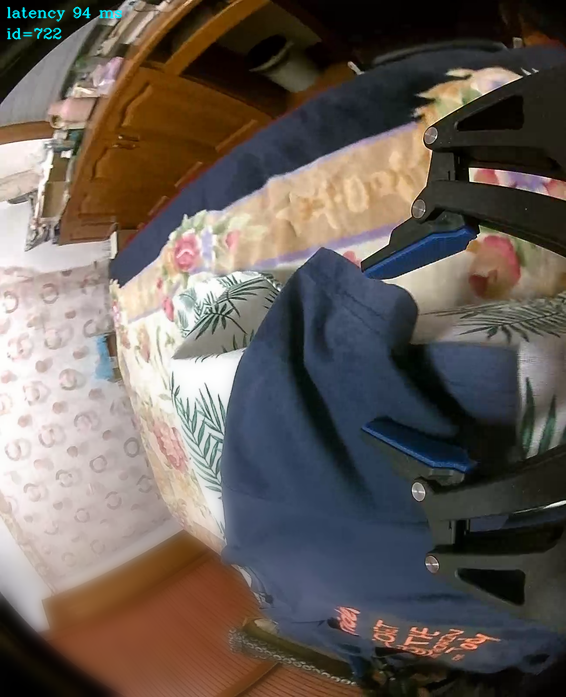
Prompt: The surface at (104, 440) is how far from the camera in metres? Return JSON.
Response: {"result_m": 1.458}

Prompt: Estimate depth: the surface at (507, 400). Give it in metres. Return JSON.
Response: {"result_m": 0.073}

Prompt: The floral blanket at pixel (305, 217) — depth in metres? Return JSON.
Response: {"result_m": 0.350}

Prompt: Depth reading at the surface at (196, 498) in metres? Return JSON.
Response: {"result_m": 0.869}

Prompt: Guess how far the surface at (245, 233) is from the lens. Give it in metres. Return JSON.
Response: {"result_m": 0.426}

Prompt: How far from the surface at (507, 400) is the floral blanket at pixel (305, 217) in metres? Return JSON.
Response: {"result_m": 0.352}

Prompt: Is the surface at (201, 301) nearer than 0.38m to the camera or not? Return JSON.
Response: {"result": false}

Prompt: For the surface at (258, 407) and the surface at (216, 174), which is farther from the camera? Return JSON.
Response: {"result": "surface at (216, 174)"}

